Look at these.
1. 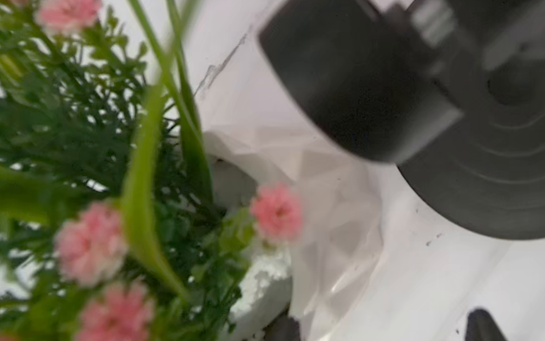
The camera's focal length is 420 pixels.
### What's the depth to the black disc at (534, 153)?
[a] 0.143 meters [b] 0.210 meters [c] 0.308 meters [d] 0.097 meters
a

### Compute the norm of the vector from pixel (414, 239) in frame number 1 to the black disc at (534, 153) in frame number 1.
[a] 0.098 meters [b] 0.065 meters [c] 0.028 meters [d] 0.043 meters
b

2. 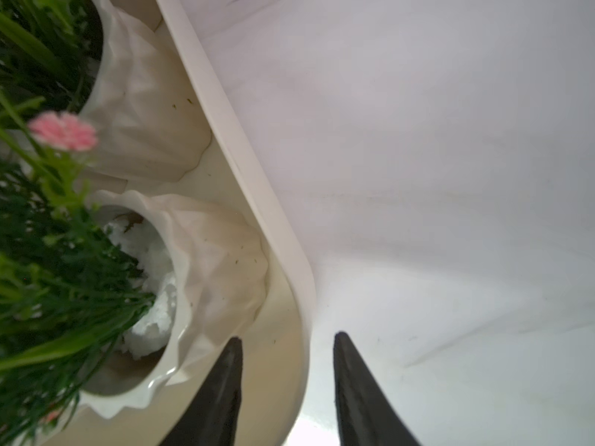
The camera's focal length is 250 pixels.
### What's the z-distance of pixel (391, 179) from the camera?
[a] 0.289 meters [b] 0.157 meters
b

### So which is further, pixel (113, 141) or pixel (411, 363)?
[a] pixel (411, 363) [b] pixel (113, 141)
a

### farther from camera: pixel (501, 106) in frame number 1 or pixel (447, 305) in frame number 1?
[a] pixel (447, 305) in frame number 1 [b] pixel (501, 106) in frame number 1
a

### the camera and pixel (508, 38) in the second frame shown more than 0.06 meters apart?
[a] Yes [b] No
a

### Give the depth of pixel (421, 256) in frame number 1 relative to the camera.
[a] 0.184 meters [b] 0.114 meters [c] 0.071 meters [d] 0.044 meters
a

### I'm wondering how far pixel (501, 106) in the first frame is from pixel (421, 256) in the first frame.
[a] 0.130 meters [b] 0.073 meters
b

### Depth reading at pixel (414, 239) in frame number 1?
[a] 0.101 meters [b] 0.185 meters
b

